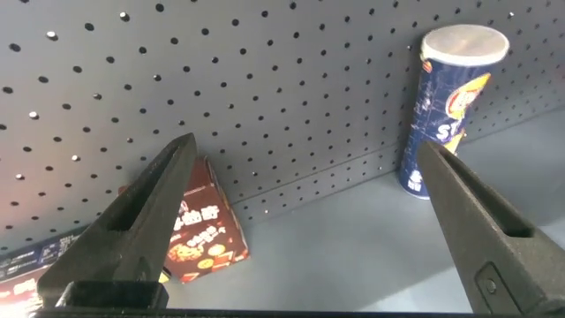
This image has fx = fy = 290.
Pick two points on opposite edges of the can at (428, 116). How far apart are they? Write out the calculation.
Physical size: about 19.0 cm
Opposite edges: (399, 173), (475, 25)
Apparent size = sqrt((475 - 399)^2 + (173 - 25)^2) = 166 px
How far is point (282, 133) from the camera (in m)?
0.309
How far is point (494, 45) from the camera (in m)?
0.260
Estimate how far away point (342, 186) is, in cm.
40.3
